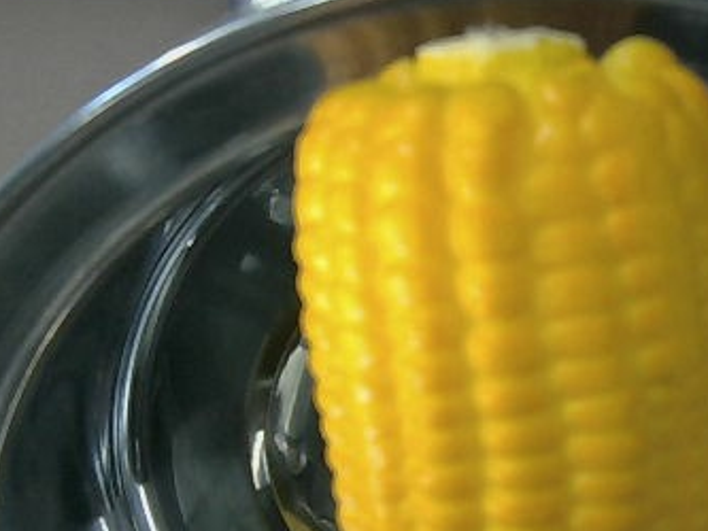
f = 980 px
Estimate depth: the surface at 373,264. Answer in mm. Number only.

94

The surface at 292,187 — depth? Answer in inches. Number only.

7.8

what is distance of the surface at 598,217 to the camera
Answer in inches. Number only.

3.5

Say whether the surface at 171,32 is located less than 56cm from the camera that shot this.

Yes.

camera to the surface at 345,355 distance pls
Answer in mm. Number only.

98

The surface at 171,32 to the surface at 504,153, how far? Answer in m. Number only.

0.200

